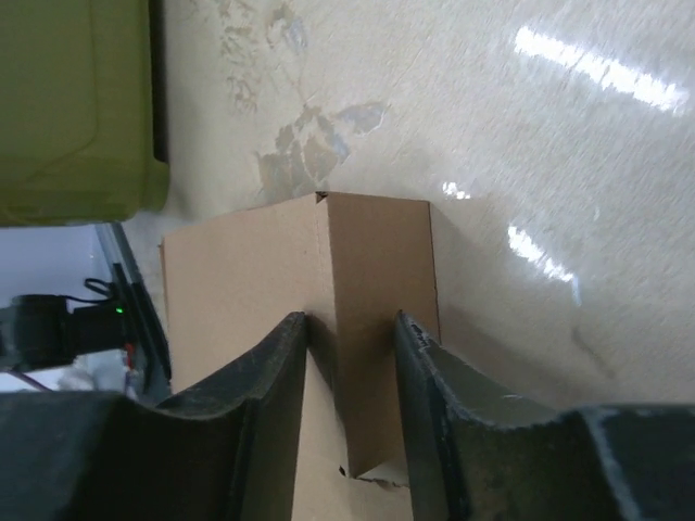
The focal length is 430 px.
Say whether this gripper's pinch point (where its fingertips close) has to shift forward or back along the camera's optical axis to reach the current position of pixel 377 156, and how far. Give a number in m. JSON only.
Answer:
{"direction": "forward", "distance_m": 0.038}

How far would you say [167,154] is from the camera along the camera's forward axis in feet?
1.362

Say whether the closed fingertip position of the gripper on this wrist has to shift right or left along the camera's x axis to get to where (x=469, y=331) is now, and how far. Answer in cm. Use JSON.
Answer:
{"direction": "right", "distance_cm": 4.3}

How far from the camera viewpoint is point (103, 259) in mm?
707

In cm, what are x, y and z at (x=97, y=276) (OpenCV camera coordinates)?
(-48.0, 1.7, 78.5)

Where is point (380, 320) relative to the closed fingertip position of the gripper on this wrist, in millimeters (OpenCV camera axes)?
(10, 0, -6)

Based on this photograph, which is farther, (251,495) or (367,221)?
(367,221)

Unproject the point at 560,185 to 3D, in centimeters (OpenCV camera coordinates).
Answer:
(6.1, -2.5, 12.7)

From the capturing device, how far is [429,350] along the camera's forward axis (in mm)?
104

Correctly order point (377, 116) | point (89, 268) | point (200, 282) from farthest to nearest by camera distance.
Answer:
point (89, 268), point (200, 282), point (377, 116)

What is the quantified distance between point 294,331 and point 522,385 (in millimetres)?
80

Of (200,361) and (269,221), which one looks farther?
(200,361)

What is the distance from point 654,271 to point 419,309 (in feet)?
0.245

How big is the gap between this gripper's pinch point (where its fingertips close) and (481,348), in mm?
48

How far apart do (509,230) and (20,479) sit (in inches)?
5.40

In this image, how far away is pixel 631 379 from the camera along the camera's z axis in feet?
0.382

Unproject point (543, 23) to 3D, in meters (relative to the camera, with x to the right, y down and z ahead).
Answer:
(0.056, -0.073, 0.127)

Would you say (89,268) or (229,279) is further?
(89,268)

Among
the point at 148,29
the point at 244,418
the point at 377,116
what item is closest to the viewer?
the point at 244,418

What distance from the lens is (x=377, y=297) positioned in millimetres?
142

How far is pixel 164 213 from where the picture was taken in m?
0.439

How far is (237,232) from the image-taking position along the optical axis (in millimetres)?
181

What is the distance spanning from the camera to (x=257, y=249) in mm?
167

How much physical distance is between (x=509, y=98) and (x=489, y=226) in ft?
0.138

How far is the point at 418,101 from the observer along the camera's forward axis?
0.167m

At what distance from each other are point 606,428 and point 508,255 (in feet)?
0.381

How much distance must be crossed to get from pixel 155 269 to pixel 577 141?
466mm
